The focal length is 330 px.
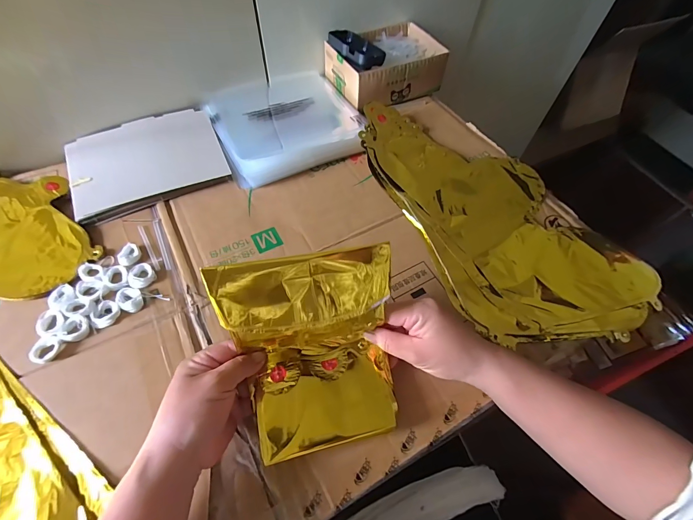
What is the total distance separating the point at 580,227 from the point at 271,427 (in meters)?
0.479

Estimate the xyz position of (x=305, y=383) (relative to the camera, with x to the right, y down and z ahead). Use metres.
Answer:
(-0.038, 0.118, 0.316)

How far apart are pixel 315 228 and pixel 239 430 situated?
9.83 inches

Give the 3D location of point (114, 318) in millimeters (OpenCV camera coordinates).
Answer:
(-259, 66, 372)

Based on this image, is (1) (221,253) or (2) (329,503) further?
(1) (221,253)

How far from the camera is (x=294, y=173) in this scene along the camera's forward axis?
1.673ft

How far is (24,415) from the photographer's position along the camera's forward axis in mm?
316

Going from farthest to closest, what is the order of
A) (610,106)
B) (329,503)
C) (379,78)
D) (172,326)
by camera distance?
(610,106)
(379,78)
(172,326)
(329,503)

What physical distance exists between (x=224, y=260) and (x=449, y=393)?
305 millimetres

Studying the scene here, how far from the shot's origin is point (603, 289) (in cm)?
42.5

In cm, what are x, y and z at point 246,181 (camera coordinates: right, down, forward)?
(-14.3, -11.3, 48.1)

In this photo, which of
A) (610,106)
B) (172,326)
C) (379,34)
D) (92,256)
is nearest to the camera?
(172,326)

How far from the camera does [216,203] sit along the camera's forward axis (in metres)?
0.471

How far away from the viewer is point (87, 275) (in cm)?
39.7

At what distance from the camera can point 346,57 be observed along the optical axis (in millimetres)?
550

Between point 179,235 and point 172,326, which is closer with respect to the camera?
point 172,326

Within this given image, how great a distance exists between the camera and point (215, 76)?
67.4 cm

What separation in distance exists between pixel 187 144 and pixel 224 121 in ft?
0.335

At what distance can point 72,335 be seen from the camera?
0.356 metres

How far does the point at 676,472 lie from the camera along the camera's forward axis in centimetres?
25.9

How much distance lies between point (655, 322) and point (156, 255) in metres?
0.950

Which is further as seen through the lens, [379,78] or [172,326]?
[379,78]

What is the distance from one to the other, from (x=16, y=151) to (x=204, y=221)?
335 mm
